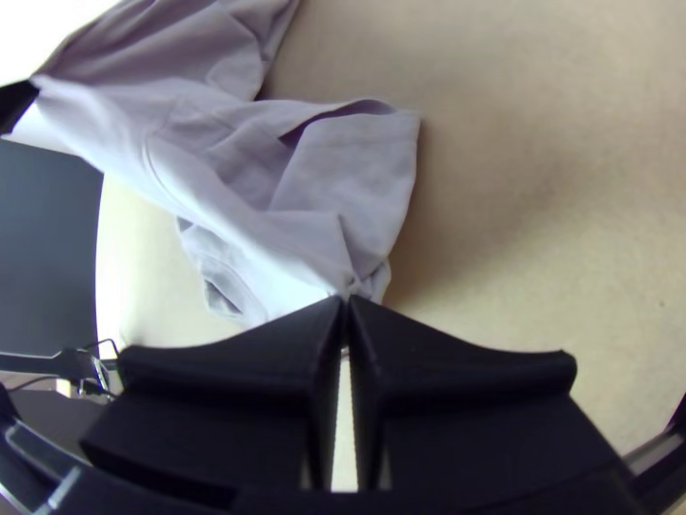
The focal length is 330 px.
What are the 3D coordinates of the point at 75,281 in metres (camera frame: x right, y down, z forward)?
(-1.362, 0.176, 1.263)

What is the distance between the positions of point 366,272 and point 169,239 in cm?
31.8

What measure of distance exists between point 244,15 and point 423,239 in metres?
0.272

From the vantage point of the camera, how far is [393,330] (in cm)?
7.1

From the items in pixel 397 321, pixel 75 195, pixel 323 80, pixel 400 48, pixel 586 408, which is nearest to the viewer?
pixel 397 321

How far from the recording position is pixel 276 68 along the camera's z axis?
268 millimetres

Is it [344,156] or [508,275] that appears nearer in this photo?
[508,275]

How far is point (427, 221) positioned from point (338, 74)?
0.142 m

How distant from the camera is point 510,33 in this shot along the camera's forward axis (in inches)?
6.17

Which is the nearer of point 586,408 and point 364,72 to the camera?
point 586,408

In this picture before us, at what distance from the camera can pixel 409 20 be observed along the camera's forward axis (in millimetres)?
198

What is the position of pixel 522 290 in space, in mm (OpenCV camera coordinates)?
(99, 21, 162)

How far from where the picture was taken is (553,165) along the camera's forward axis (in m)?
0.151

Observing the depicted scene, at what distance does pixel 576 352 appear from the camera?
142mm

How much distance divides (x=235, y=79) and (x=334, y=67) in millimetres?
98

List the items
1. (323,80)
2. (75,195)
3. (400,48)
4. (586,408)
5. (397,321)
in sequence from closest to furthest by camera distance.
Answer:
(397,321) < (586,408) < (400,48) < (323,80) < (75,195)

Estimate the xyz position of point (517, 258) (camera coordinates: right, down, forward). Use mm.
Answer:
(97, 3, 164)

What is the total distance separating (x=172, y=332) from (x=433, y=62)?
40.6cm

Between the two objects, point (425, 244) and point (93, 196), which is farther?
point (93, 196)

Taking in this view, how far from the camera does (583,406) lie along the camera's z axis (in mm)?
136

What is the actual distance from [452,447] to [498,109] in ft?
0.627

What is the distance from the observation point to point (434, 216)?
19.2 centimetres

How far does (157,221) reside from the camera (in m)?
0.405
